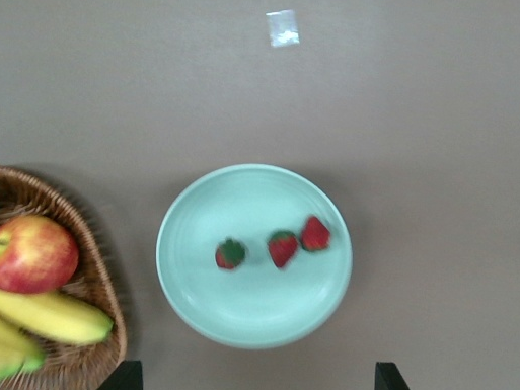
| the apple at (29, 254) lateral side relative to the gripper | left |
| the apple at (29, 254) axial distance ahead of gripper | 17 cm |
